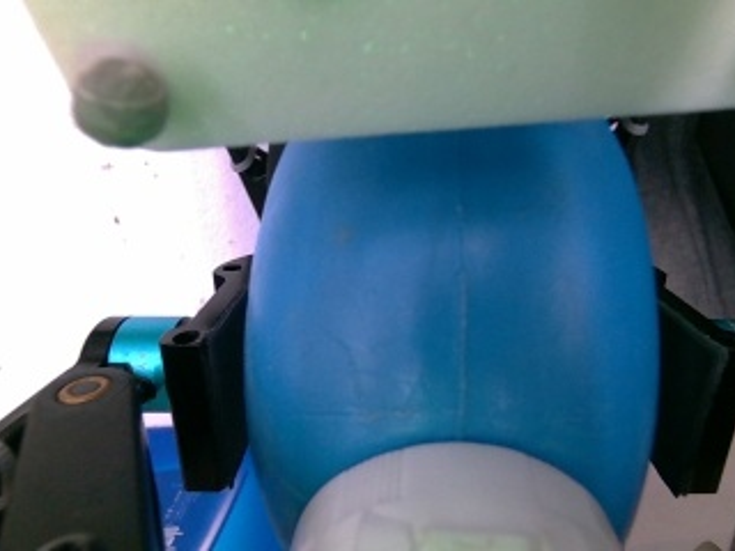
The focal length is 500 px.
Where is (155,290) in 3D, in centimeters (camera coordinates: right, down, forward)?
(-13.4, 0.9, 32.1)

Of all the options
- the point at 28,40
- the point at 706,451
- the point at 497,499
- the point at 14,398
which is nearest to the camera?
the point at 497,499

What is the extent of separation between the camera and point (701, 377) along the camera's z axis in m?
0.074

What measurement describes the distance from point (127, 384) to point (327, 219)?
3.7 centimetres

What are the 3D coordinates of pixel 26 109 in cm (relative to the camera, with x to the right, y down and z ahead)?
(-18.9, -9.3, 28.3)

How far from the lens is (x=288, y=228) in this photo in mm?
71

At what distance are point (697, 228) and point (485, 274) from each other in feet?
1.239

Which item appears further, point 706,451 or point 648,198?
point 648,198

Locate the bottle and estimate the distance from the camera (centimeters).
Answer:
(453,345), 6.2 centimeters

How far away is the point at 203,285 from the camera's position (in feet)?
1.041

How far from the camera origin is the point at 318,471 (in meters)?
0.063

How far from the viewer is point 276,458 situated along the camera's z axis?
66 mm

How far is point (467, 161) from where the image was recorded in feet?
0.216

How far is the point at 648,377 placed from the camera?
6.5cm

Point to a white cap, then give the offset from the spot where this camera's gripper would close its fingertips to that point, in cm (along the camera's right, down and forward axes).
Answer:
[442,506], offset (-0.7, 2.3, -5.8)

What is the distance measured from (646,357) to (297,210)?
0.170 ft

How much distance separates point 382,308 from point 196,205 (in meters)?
0.260

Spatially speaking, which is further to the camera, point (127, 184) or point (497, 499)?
point (127, 184)

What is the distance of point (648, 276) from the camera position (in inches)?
2.69
